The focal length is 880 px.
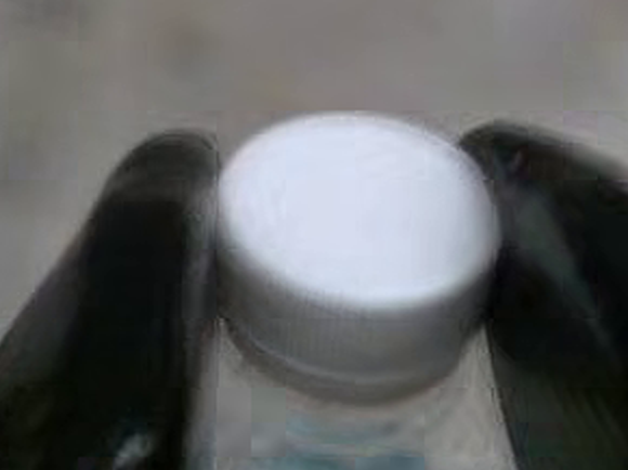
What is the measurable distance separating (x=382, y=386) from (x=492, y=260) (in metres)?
0.016

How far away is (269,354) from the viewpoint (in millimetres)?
85

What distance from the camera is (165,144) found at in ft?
0.279

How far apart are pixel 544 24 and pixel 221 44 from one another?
306mm

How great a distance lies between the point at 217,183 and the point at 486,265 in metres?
0.026

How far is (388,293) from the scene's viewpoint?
0.078 meters

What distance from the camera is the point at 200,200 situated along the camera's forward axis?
0.254 ft

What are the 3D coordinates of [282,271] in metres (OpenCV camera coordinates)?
(-0.003, 0.003, 0.080)

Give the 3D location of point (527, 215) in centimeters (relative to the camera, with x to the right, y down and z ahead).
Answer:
(1.8, -0.2, 7.8)

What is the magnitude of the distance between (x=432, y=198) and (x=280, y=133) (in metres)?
0.018

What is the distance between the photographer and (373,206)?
0.085 m

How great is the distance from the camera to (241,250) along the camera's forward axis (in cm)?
8.1

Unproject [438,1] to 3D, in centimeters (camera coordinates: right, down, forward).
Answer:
(11.6, -22.0, 82.0)

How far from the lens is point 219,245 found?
0.270ft

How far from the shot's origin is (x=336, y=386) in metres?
0.086

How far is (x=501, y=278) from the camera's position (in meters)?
0.083

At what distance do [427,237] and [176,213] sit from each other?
0.94 inches
